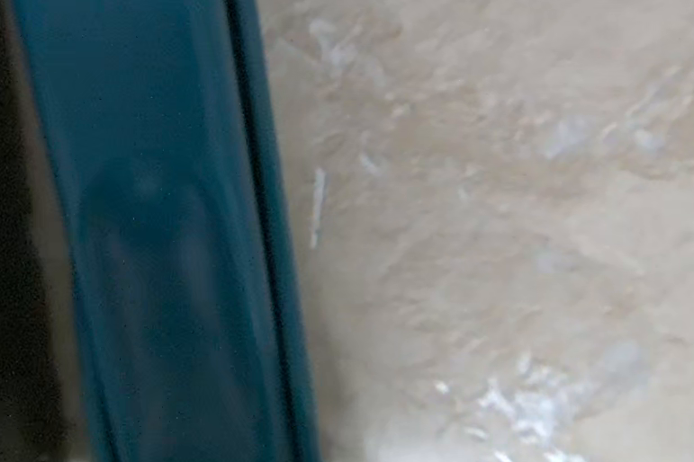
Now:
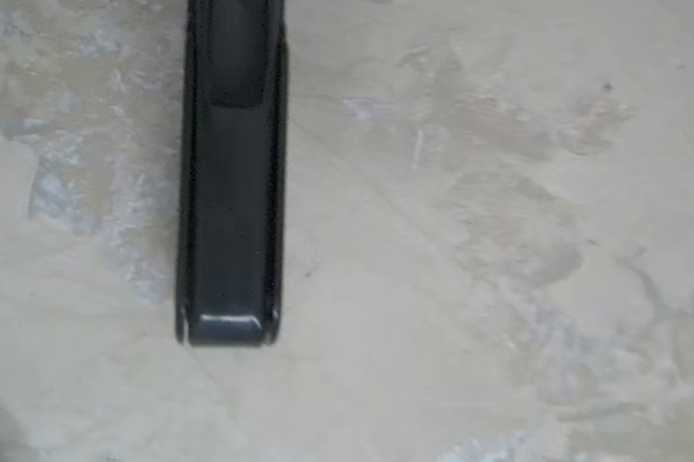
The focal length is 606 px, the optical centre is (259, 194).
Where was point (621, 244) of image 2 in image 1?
out of view
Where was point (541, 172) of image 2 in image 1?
[572, 221]
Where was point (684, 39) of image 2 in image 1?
out of view
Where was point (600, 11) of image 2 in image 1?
out of view
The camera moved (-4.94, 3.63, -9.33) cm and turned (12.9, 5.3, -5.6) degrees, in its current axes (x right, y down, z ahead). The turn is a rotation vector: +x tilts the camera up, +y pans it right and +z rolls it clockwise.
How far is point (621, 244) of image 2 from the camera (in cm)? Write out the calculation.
Match in image 1: out of view, so can't triangulate
Depth ≈ 19.0 cm
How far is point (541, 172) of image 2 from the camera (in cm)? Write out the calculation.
Match in image 1: (572, 221)
Lens distortion: small
With the camera's turn undone = (572, 221) rotated by (-12.9, -5.3, 5.6) degrees = (504, 385)
Disparity in y = 385 - 172 = 213 px
Pixels from centre = 385 - 194 = 191 px
Depth = (focal length * move down - pixels from centre * move ahead) / disparity = (606 * 3.63 - 191 * (-9.33)) / 213 = (2199.78 - (-1782.03)) / 213 = 3981.81 / 213 = 18.7 cm
